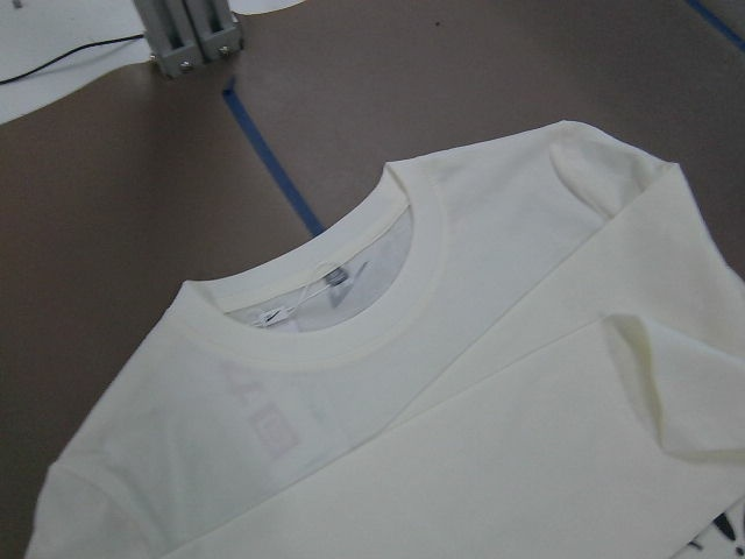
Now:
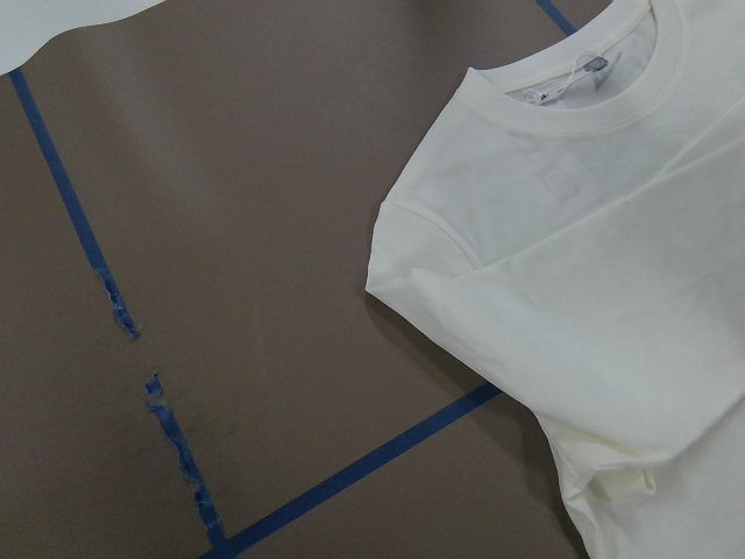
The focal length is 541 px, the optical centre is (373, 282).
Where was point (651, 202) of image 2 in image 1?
[376, 459]
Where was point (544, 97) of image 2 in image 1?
[270, 318]
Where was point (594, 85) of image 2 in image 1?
[330, 303]
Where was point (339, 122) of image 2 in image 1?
[27, 352]
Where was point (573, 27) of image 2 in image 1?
[322, 227]
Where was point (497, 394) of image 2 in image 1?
out of view
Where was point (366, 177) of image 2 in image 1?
[45, 427]
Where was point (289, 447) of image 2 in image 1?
out of view
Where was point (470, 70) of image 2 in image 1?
[186, 284]
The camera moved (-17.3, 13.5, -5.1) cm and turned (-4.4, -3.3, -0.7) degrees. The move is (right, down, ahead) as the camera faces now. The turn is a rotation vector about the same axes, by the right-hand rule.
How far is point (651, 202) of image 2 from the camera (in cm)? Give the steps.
Same point in image 1: (376, 459)
Lens distortion: small
With the camera's turn undone = (376, 459) rotated by (4.4, 3.3, 0.7) degrees = (405, 415)
Parallax in x = 405 - 651 = -246 px
Pixels from centre = 405 - 373 = 32 px
Depth = (focal length · move right - pixels from centre · move ahead) / parallax = (541 · (-17.3) - 32 · (-5.1)) / (-246) = (-9359.3 - (-163.2)) / (-246) = -9196.1 / (-246) = 37.4 cm
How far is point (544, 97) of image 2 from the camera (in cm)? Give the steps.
Same point in image 1: (270, 318)
Lens distortion: small
With the camera's turn undone = (270, 318) rotated by (4.4, 3.3, 0.7) degrees = (302, 275)
Parallax in x = 302 - 544 = -242 px
Pixels from centre = 302 - 373 = -71 px
Depth = (focal length · move right - pixels from centre · move ahead) / parallax = (541 · (-17.3) - (-71) · (-5.1)) / (-242) = (-9359.3 - 362.1) / (-242) = -9721.4 / (-242) = 40.2 cm
